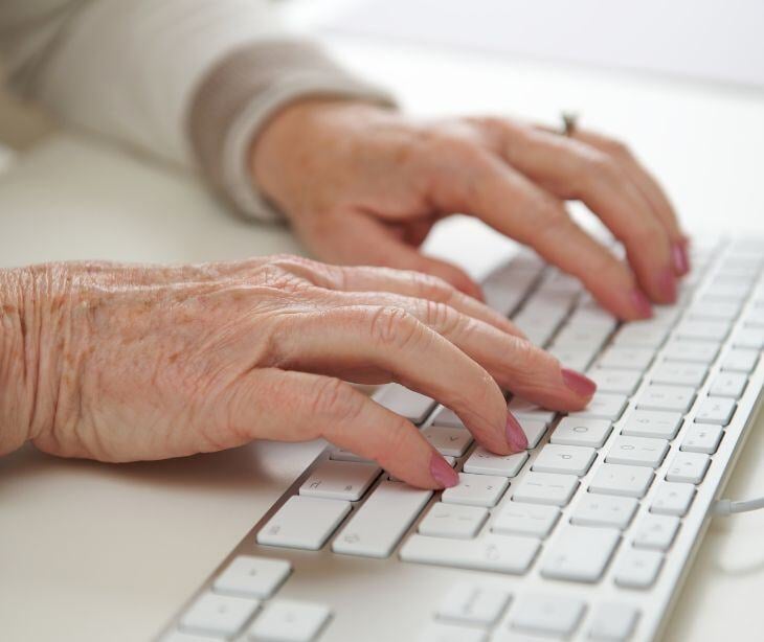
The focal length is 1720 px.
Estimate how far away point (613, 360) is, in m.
0.492
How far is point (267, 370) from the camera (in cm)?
43.9
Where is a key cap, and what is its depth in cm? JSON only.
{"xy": [473, 552], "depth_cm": 39.9}
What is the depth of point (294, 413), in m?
0.431
